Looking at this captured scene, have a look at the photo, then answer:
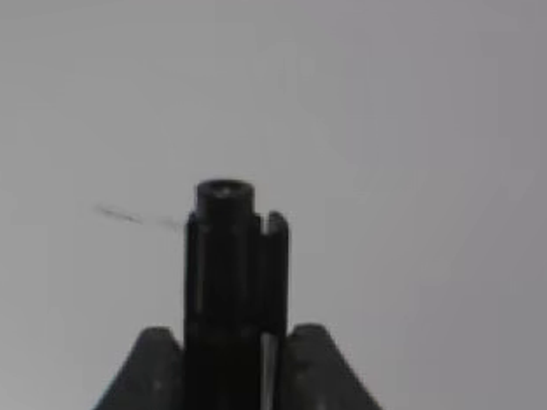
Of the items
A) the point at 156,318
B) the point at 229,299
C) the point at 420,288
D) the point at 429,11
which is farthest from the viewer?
the point at 156,318

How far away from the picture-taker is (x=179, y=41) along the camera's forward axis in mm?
305

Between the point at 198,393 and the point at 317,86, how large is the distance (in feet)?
0.66

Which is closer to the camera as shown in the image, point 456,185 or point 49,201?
point 456,185

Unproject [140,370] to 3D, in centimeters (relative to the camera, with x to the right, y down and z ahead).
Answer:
(-1.6, 2.0, 10.3)

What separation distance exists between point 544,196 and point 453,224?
0.03 meters

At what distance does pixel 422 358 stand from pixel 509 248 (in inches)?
2.17

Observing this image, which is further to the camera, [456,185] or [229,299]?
[456,185]

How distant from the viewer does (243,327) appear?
10.7cm

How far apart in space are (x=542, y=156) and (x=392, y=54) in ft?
0.20

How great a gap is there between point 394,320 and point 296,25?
11.4 cm

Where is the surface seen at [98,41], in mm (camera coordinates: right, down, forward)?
(-64, -60, 312)

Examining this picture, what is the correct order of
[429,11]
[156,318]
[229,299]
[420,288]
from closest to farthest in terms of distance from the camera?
[229,299] → [429,11] → [420,288] → [156,318]

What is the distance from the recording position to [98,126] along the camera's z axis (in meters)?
0.32

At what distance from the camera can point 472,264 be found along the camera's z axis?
0.30m

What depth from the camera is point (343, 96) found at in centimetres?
29.7

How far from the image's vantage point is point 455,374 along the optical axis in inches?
12.68

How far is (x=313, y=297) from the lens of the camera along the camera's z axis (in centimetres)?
32.6

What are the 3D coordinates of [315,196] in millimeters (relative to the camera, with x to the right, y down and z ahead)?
(15, -3, 311)

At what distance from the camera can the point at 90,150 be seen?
327 millimetres

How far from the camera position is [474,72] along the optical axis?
0.28 m

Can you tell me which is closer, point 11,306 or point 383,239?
point 383,239
